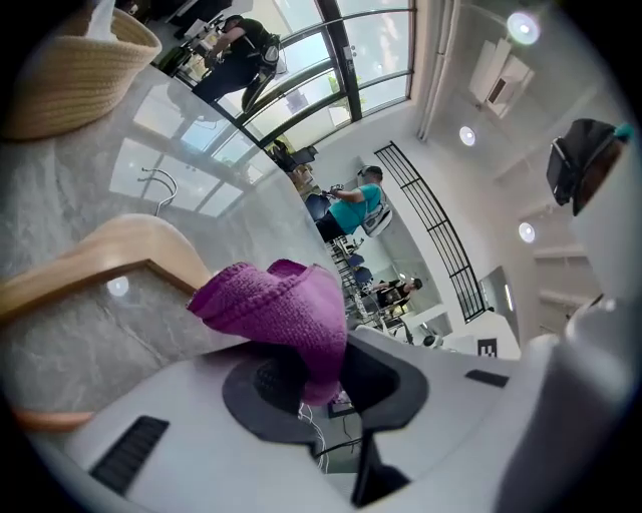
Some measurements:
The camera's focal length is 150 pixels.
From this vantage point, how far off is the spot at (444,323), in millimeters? 3926 mm
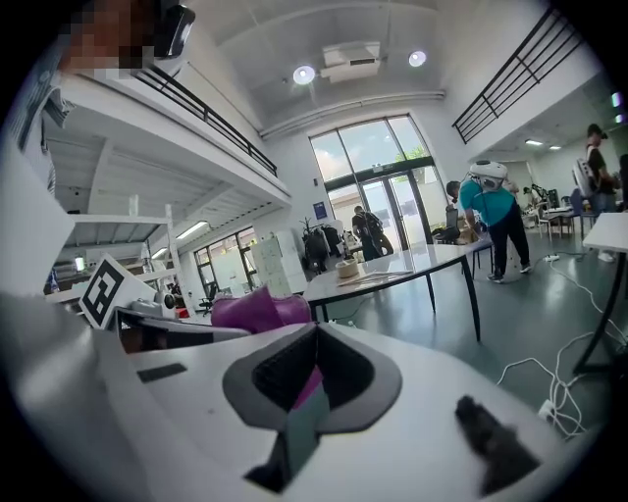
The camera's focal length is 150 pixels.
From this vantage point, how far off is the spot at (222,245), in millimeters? 5117 mm
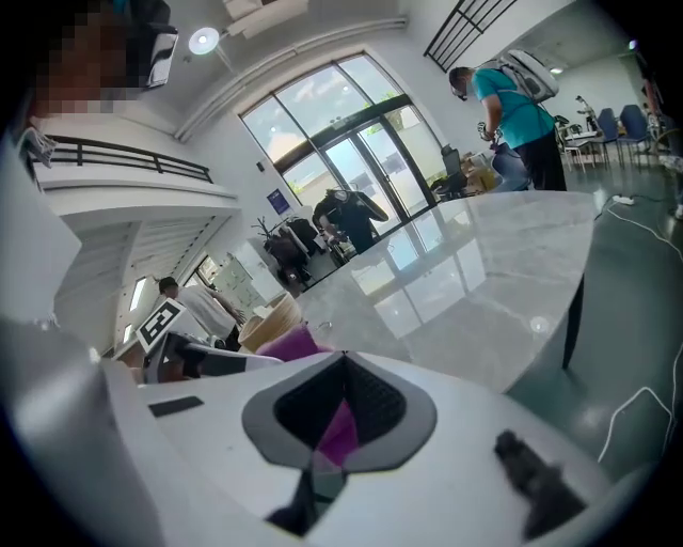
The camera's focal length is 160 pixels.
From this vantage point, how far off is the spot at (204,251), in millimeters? 3290 mm
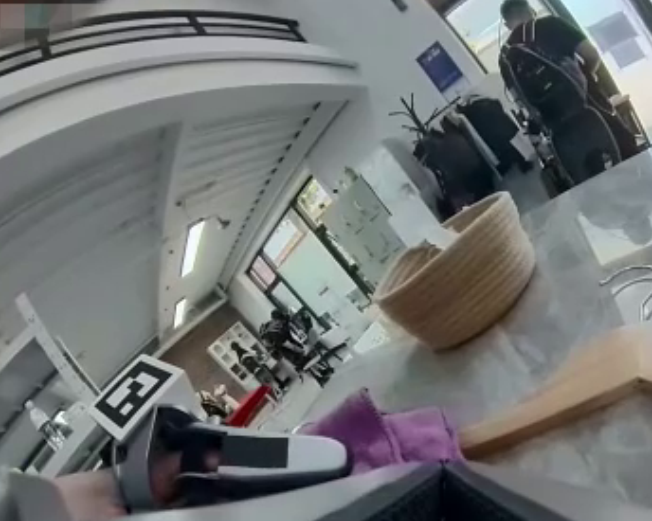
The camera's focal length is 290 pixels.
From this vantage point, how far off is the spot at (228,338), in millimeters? 6334 mm
